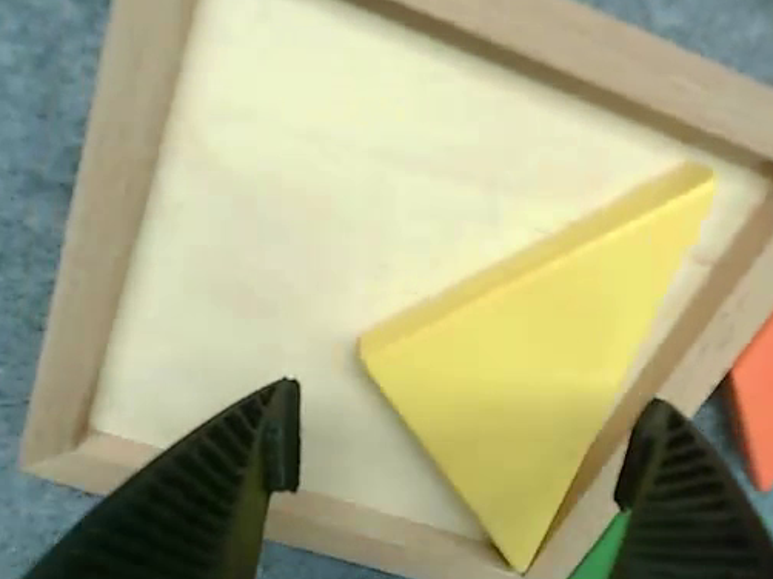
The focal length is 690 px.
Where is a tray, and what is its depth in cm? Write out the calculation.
Pixel: (94, 224)
Edges: (81, 160), (748, 342)
Apparent span = sqrt((748 - 81)^2 + (342 - 160)^2) = 691 px
True span ≈ 12.7 cm
Depth = focal length * true span / apparent span = 690 * 12.7 / 691 = 12.7 cm
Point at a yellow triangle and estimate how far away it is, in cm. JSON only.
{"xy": [539, 393], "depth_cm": 13.3}
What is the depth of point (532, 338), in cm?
12.7
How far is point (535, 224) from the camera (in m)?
0.124
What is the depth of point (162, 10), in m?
0.108
